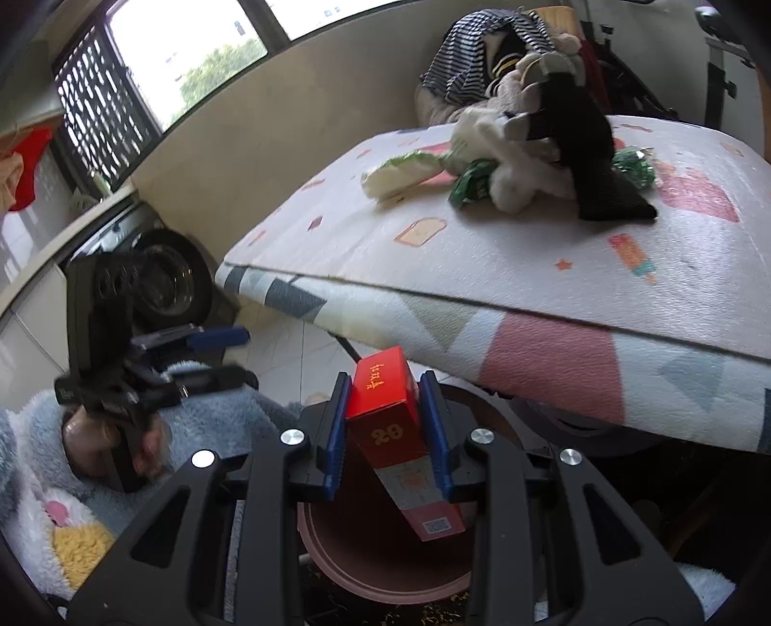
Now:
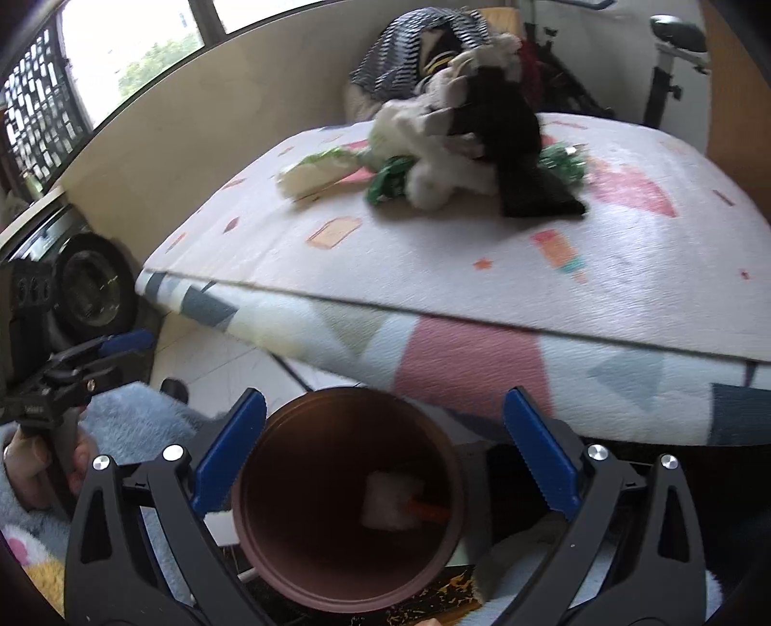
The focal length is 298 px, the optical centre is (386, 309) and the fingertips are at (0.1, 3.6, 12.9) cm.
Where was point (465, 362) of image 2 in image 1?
[547, 356]
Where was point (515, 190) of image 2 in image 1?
[591, 194]
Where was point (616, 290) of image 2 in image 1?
[683, 293]
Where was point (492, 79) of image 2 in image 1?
[563, 84]
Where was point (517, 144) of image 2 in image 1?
[591, 148]
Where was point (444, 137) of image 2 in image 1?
[523, 142]
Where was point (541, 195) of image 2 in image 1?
[615, 199]
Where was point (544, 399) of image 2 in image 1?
[616, 393]
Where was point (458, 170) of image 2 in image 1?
[538, 174]
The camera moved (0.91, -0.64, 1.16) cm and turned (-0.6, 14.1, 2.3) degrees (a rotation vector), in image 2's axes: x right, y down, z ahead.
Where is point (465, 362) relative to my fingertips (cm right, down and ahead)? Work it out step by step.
In image 1: (547, 356)
Lens distortion: too large to triangulate
Estimated depth ≈ 14.5 cm
Right of the camera ≈ 4.0 cm
Down from the camera ≈ 2.7 cm
Offset = (right, down, depth) - fingertips = (4.0, 2.7, 14.5) - (0.1, 3.6, 12.9) = (3.9, -0.9, 1.6) cm
Would the fingertips close on that exact spot? no
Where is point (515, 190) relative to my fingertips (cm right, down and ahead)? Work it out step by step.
In image 1: (591, 194)
Lens distortion: too large to triangulate
Estimated depth ≈ 19.0 cm
Right of the camera ≈ 9.4 cm
Down from the camera ≈ -8.7 cm
Offset = (right, down, depth) - fingertips = (9.4, -8.7, 19.0) - (0.1, 3.6, 12.9) = (9.3, -12.3, 6.1) cm
Would the fingertips close on that exact spot? no
